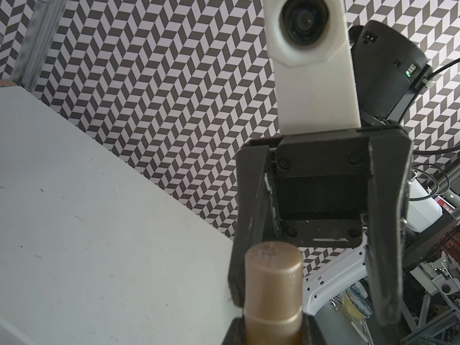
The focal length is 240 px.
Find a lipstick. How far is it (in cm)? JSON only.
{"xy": [272, 304], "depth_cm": 7.9}
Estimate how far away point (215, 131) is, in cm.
67.4
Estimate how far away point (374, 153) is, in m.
0.122
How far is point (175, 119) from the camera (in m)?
0.663
